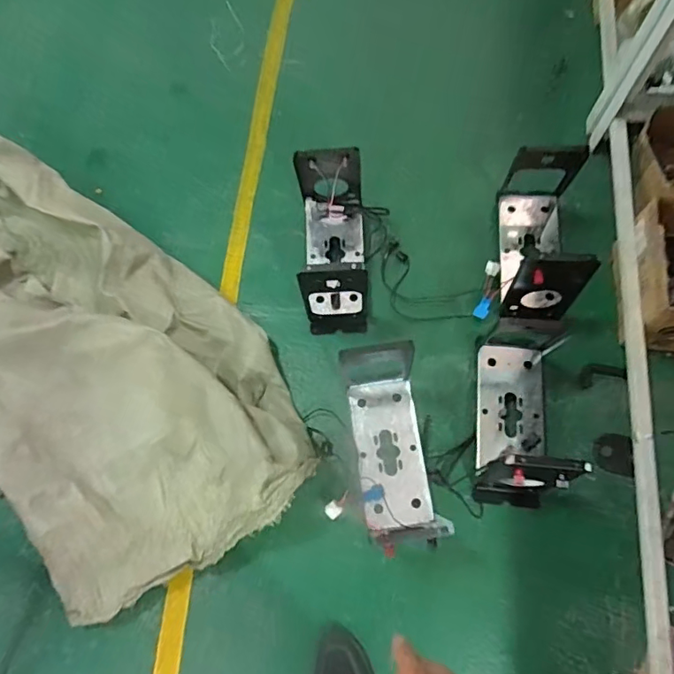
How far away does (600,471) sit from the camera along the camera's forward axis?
3.685ft

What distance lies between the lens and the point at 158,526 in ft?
3.477

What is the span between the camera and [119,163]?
1.459m

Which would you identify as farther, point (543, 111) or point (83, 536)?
point (543, 111)

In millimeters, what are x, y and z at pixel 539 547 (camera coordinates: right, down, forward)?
(455, 475, 1194)

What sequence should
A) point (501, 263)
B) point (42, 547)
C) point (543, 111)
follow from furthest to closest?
1. point (543, 111)
2. point (501, 263)
3. point (42, 547)

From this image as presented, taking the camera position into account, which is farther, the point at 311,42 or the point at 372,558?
the point at 311,42

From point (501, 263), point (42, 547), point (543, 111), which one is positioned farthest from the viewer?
point (543, 111)

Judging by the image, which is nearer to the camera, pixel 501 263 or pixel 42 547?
pixel 42 547

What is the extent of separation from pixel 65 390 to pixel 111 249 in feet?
1.122

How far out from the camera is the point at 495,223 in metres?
1.283

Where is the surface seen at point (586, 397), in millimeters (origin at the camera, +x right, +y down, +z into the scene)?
(555, 135, 1178)

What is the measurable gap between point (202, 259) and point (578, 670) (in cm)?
122.0

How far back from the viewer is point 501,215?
1276 mm

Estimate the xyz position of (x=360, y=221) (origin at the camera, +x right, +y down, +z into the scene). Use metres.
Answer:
(0.057, -0.280, 1.288)

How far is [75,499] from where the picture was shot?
1.066 m

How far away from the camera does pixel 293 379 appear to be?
1.242 m

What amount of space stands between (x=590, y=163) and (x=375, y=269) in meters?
0.581

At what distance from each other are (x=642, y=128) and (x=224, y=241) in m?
1.029

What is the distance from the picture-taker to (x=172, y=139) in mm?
1512

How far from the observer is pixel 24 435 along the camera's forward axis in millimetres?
1116

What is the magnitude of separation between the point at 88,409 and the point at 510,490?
89.8cm

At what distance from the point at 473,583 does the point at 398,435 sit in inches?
12.79
